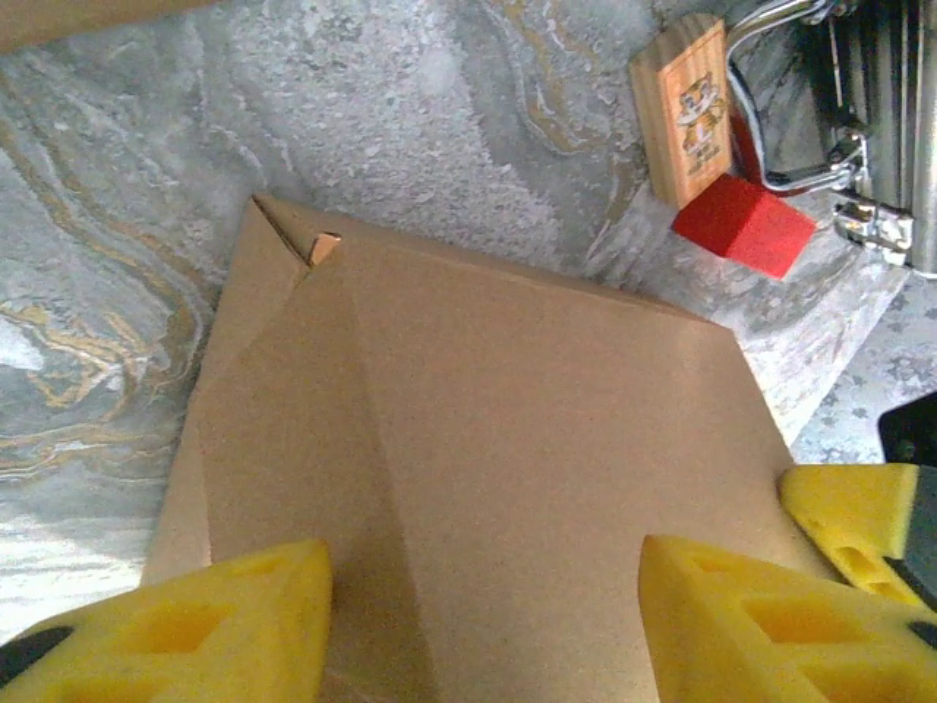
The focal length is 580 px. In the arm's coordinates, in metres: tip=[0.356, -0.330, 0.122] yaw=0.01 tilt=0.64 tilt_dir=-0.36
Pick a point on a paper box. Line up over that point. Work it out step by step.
Paper box: pixel (483, 397)
Spot straight below the gripper: (465, 544)
Error right in the picture ≈ 0.020 m
Error up in the picture ≈ 0.003 m
Picture right, in the arm's axes = (cos(yaw), sin(yaw)) = (cos(0.01), sin(0.01)) = (1.000, 0.010)
Picture up, in the arm's axes = (-sin(yaw), cos(yaw)) = (-0.010, 1.000)
Move = error right × picture right + error up × picture up = 0.020 × (1.000, 0.010) + 0.003 × (-0.010, 1.000) = (0.020, 0.003) m
New position = tip + move = (0.356, -0.330) + (0.020, 0.003) = (0.376, -0.327) m
Length of the move = √(0.020² + 0.003²) = 0.02022 m
Lined up before the move (within 0.02 m)? 0.02022 ≥ 0.02, so no
